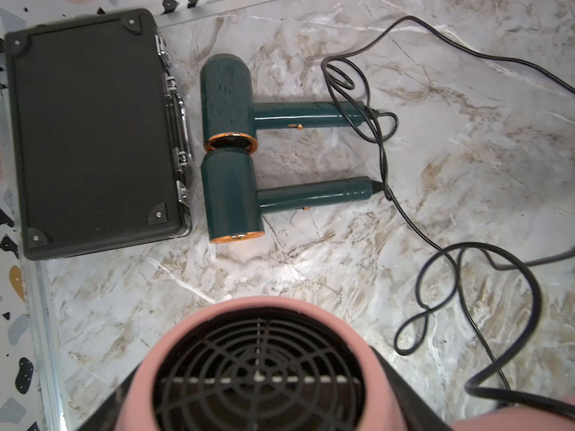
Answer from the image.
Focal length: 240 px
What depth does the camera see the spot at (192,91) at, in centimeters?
37.5 centimeters
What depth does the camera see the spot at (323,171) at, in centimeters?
38.5 centimeters
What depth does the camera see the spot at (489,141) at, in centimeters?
42.3 centimeters
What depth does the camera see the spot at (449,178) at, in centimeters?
40.8 centimeters
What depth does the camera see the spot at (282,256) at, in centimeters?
36.2 centimeters
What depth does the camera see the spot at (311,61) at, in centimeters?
40.4 centimeters
